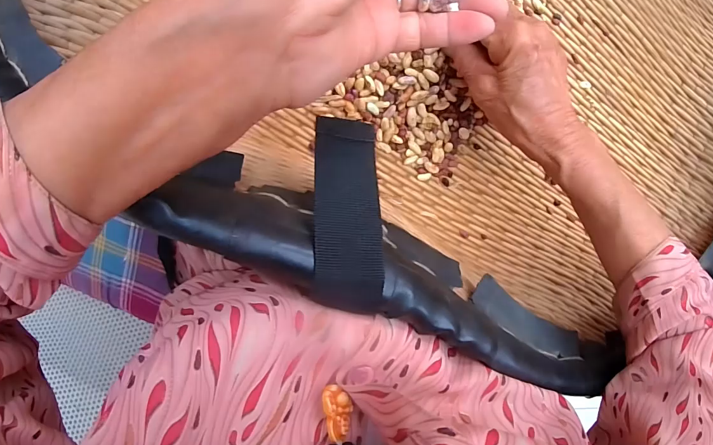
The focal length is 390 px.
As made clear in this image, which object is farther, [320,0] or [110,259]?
[110,259]

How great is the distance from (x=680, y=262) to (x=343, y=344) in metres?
0.213

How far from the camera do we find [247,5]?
0.085m

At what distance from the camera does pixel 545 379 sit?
0.719 ft

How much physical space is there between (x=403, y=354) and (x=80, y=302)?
1.825ft

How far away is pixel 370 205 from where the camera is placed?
7.37 inches

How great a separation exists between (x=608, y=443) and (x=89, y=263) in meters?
0.608

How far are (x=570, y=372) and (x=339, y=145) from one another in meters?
0.214

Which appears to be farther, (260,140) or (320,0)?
(260,140)

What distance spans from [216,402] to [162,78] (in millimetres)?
122

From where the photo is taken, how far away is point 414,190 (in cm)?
31.7

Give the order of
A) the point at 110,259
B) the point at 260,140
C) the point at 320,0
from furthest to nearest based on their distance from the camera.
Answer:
the point at 110,259, the point at 260,140, the point at 320,0

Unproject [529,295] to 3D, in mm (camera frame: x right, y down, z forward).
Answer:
(153, 67, 321)

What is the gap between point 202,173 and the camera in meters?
0.173

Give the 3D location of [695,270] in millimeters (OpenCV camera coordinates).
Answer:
(215, 34, 179)

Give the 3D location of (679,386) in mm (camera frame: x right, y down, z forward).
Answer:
(202, 108, 168)

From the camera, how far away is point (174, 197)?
6.02 inches

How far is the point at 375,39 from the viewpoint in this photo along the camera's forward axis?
143mm

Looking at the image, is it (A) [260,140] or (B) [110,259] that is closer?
(A) [260,140]

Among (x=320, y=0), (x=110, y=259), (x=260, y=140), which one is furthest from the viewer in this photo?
(x=110, y=259)

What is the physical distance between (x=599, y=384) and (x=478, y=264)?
0.479 feet

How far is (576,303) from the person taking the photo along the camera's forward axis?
312mm

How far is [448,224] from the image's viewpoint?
12.80 inches
